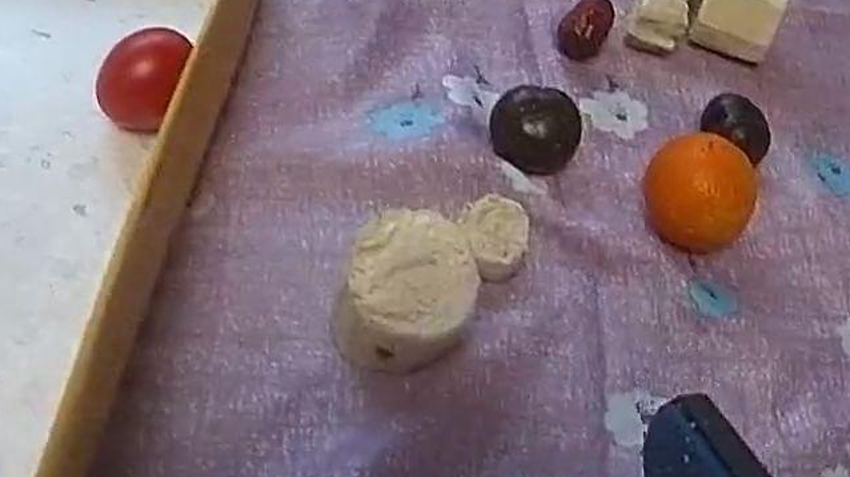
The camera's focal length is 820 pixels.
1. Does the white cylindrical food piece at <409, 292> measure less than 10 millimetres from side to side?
nope
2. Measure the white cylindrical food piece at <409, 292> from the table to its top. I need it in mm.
24 millimetres
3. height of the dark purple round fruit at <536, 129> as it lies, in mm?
18 millimetres
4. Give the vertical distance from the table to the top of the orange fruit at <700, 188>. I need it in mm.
27 millimetres
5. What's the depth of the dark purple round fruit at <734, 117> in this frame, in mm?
237 millimetres
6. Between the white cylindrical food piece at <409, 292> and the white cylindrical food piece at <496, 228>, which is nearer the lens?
the white cylindrical food piece at <409, 292>
